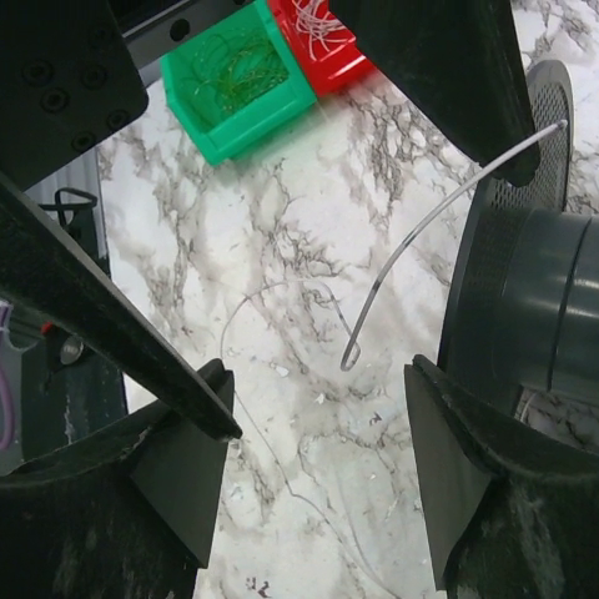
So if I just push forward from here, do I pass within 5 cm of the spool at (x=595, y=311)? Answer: no
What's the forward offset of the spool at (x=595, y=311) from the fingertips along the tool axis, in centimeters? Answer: Around 3.0 cm to go.
